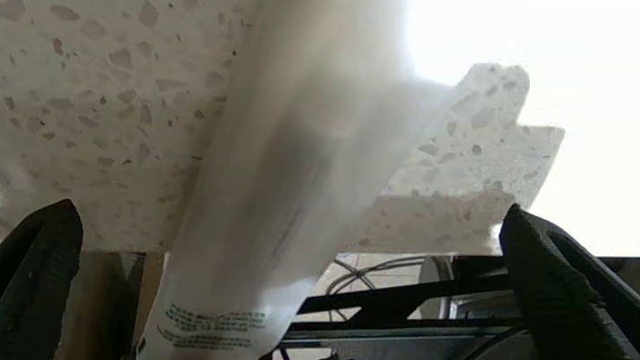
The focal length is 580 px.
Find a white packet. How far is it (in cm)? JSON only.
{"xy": [330, 108], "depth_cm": 10.7}
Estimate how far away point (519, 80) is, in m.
0.110
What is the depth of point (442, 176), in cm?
12.7
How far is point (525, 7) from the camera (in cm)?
10.0
